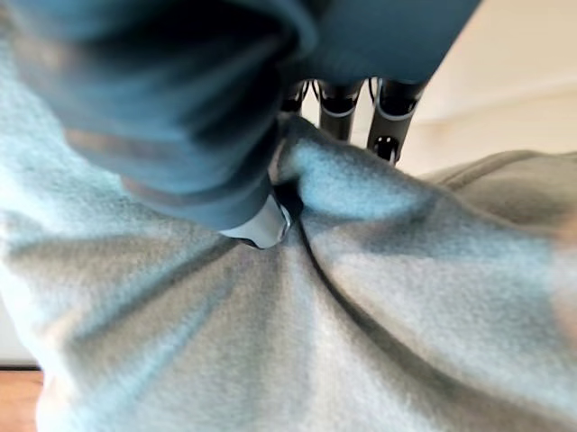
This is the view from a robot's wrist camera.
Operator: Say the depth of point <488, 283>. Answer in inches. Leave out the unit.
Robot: 3.4
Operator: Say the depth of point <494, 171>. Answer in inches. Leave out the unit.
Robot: 4.5
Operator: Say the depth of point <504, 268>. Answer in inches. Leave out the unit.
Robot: 3.4
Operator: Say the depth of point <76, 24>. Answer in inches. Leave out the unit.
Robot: 1.6
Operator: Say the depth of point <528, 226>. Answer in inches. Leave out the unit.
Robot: 3.6
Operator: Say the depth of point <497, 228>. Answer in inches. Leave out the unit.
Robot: 3.4
